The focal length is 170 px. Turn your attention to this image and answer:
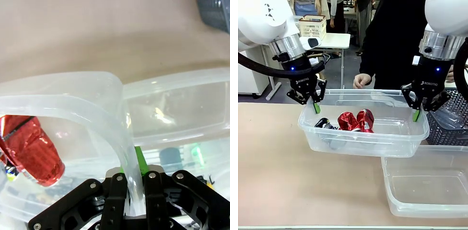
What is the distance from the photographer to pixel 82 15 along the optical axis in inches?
11.01

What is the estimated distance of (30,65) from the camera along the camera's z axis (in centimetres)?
33.9

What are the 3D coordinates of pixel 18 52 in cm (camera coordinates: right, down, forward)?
(-21.4, -13.8, 32.5)

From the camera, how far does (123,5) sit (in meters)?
0.263

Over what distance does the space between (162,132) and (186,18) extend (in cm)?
25.2

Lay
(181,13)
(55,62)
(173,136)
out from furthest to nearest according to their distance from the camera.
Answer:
(173,136)
(55,62)
(181,13)

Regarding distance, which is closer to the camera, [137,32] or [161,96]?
[137,32]

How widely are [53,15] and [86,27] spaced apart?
7.2 centimetres

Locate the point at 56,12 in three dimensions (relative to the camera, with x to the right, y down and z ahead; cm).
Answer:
(-11.4, -19.3, 27.8)

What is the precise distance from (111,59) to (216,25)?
19.7 centimetres

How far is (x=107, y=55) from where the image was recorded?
31.6cm

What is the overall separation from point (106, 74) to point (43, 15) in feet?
0.582

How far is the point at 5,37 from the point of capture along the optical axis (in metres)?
0.307

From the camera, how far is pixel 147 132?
1.304 feet

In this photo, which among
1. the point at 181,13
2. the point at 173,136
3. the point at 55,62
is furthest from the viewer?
the point at 173,136

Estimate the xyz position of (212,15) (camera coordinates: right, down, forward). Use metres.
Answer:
(0.144, -0.152, 0.203)

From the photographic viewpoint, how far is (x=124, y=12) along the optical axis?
10.63 inches

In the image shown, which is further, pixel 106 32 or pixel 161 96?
pixel 161 96

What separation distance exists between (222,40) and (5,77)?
48.5cm

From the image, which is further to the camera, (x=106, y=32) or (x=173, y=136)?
(x=173, y=136)

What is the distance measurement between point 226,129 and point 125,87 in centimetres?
27.2

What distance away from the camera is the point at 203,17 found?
9.78 inches

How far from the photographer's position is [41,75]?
35.0cm
